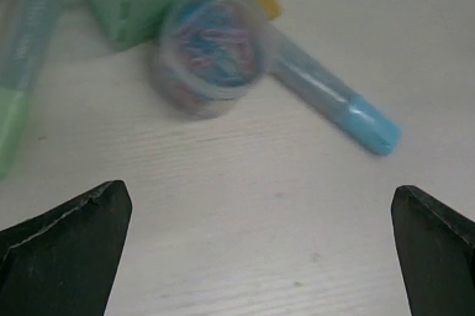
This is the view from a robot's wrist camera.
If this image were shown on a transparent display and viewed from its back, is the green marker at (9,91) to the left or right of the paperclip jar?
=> right
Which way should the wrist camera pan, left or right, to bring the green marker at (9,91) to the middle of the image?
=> left
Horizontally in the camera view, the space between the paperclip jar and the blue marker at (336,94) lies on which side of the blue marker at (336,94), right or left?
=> left
